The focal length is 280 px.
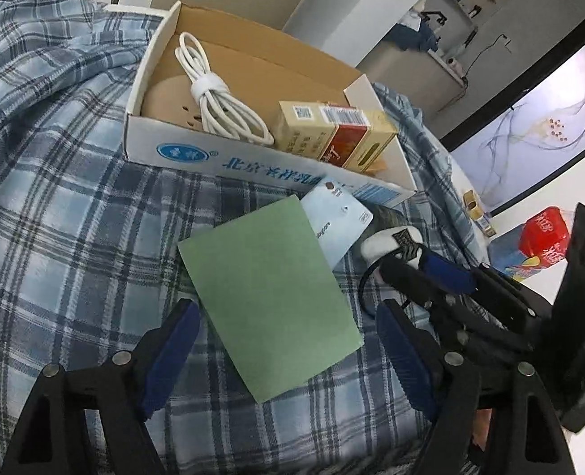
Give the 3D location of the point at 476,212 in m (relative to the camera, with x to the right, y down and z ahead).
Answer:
(0.328, -0.042, 0.409)

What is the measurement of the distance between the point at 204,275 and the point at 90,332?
0.222 ft

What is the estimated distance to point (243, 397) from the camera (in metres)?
0.127

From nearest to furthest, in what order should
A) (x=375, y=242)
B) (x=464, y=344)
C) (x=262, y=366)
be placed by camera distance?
(x=464, y=344) → (x=262, y=366) → (x=375, y=242)

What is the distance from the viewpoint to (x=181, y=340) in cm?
9.0

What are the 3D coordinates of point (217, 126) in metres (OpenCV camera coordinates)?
(-0.043, -0.063, 0.145)

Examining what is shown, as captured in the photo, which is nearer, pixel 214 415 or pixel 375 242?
pixel 214 415

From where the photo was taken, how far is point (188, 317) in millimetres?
100

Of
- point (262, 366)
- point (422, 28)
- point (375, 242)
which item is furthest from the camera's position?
point (422, 28)

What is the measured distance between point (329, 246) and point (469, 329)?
3.65 inches

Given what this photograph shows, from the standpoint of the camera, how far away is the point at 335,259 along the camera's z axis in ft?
0.530

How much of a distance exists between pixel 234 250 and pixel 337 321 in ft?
0.219

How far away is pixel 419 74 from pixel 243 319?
1.653m

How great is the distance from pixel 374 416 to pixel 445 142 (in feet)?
7.059

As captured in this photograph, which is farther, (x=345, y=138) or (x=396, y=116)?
(x=396, y=116)

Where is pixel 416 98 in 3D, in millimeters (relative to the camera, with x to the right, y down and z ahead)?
(793, -874, 1455)

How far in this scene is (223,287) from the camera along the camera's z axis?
13.3 cm

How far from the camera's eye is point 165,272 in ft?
0.435

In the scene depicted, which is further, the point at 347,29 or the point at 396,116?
the point at 347,29

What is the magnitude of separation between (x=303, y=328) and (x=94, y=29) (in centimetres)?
32.7

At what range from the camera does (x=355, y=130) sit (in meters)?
0.169

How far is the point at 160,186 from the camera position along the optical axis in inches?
5.92

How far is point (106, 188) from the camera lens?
13.2cm
